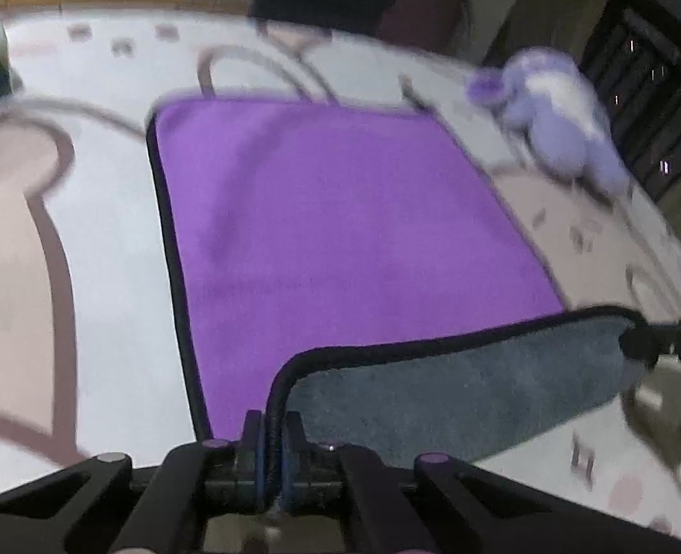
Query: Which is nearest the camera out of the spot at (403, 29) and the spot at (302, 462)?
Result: The spot at (302, 462).
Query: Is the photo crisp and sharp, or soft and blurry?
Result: The photo is soft and somewhat blurry.
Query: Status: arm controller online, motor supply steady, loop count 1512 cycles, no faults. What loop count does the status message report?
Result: 1512 cycles
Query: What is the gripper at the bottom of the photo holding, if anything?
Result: It is holding the black-trimmed edge of a purple and grey cloth.
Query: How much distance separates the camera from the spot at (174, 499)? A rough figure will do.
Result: 3 inches.
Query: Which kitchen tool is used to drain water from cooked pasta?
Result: A colander
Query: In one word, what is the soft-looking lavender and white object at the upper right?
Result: Toy
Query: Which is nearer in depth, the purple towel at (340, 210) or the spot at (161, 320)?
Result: The spot at (161, 320).
